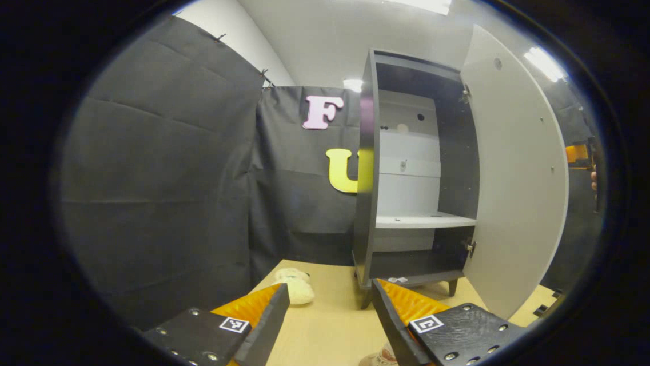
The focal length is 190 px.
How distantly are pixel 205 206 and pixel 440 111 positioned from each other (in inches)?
11.83

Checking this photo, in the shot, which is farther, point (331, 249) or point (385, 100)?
point (331, 249)

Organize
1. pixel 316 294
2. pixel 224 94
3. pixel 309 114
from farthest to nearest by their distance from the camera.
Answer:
pixel 309 114
pixel 224 94
pixel 316 294

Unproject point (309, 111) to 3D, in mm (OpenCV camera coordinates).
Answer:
(-27, -142, 299)

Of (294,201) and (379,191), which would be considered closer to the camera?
(379,191)

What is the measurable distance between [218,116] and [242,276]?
0.263 m

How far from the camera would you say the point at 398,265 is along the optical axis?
0.421ft

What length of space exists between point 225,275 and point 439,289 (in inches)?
10.32

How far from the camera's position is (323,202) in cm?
25.8

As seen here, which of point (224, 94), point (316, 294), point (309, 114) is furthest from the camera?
point (309, 114)

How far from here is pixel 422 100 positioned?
0.172 meters

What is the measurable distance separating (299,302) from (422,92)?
25.8 cm

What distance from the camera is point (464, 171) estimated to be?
123 millimetres

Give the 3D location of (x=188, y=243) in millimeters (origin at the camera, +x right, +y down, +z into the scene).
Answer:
(-158, 77, 158)

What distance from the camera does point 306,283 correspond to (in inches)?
4.76

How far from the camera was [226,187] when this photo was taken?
219 millimetres

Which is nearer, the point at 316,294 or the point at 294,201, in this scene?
the point at 316,294

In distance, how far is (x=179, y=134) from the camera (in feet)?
0.486

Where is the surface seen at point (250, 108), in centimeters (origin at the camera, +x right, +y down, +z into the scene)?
(-12.5, -14.2, 26.5)

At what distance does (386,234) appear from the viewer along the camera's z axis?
0.162m

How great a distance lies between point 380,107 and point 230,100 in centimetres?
21.1

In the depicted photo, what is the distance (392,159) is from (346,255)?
0.169 m

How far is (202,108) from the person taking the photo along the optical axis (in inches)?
6.90
